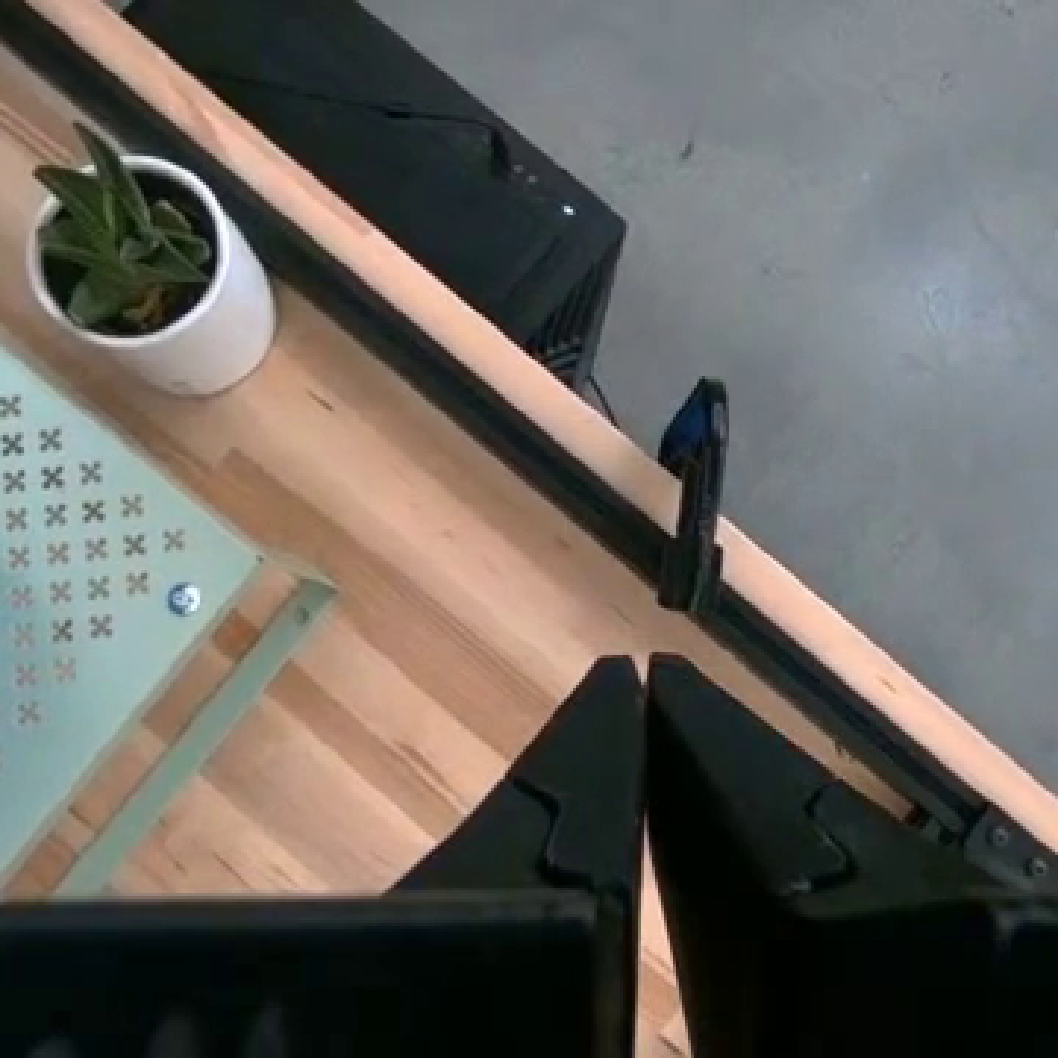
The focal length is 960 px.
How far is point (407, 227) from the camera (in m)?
0.784
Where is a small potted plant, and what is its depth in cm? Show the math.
Pixel: (151, 283)
Endpoints: (98, 347), (200, 182)
Size in the image = sqrt((200 - 98)**2 + (347 - 182)**2) = 194 px
Physical size ~ 7.3 cm
Distance from the camera = focal length * physical size / size in the image = 960 * 7.3 / 194 = 36.1 cm
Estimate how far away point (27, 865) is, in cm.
39.6
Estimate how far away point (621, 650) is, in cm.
41.6
